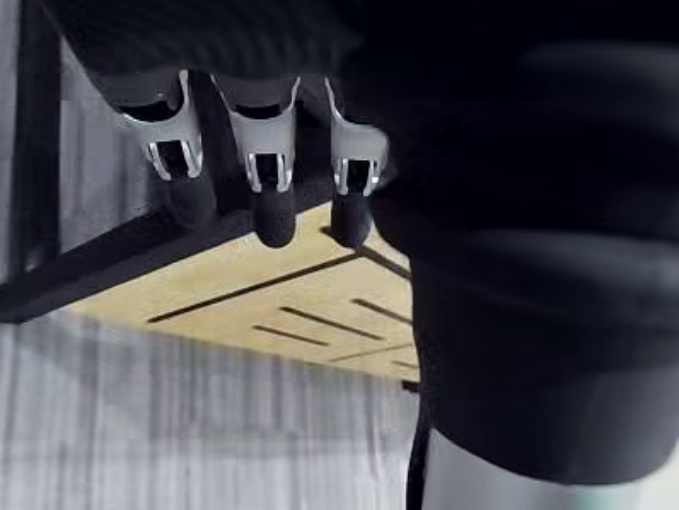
Which sits in front relative to the camera, the spot at 289,45 or the spot at 174,297? Answer in JSON. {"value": "spot at 289,45"}
Check if the spot at 227,388 is closer to camera than the spot at 638,111. Answer in JSON. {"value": false}
For this image, determine the depth of the spot at 545,432. (Unit: meters) Answer in JSON. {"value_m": 0.080}
Tell me the distance from the camera to the spot at 659,343. (Unit: meters) Answer in JSON. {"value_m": 0.077}
please estimate depth for the spot at 260,7
(Unit: meters) Answer in JSON. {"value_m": 0.068}
